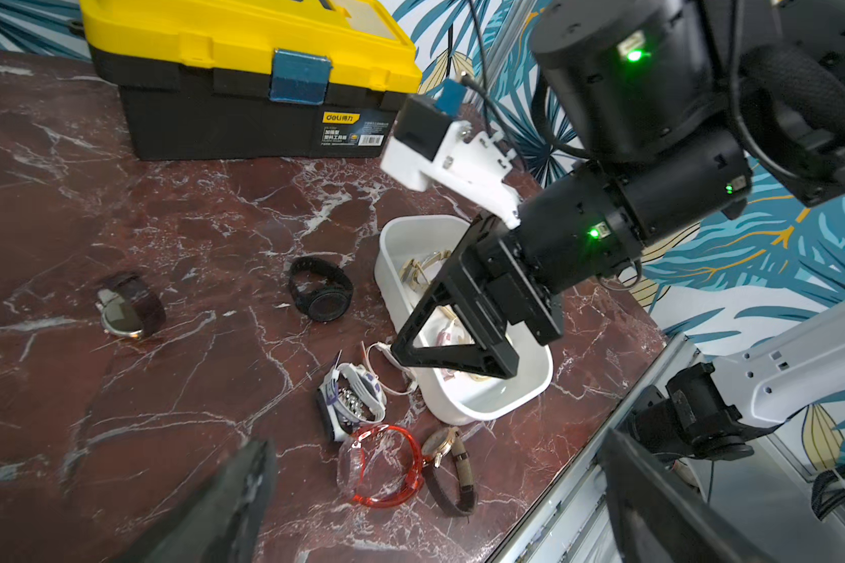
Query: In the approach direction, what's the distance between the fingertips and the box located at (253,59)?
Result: 0.347 meters along the approach axis.
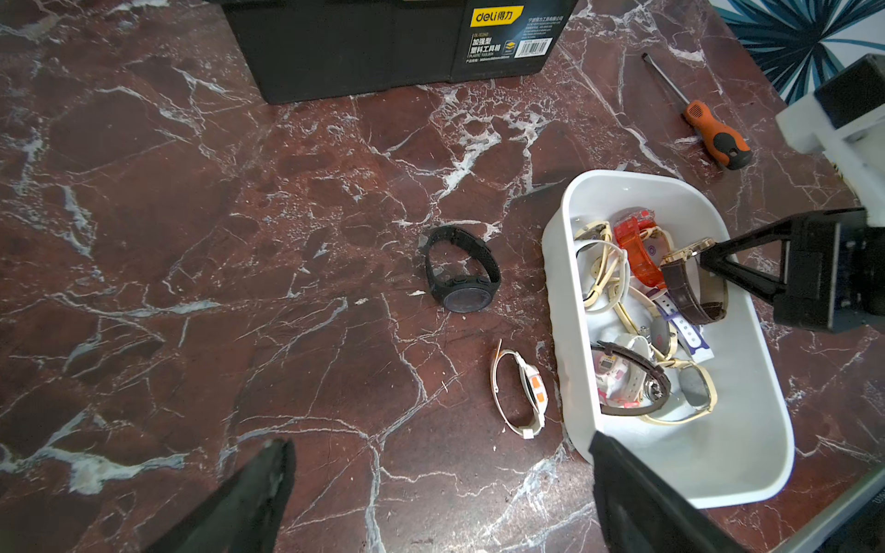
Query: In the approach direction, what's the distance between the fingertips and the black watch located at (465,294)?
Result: 0.157 meters along the approach axis.
